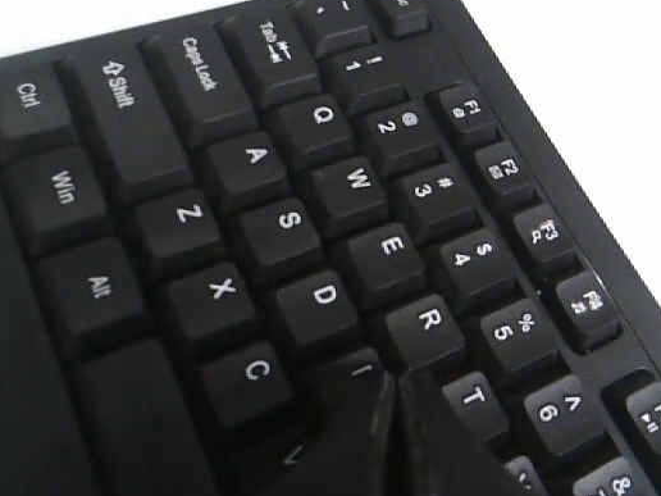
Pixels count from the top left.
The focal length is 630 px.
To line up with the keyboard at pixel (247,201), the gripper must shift left.
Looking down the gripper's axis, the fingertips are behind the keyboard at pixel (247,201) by 3.7 cm.
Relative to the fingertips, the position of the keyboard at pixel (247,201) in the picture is higher.
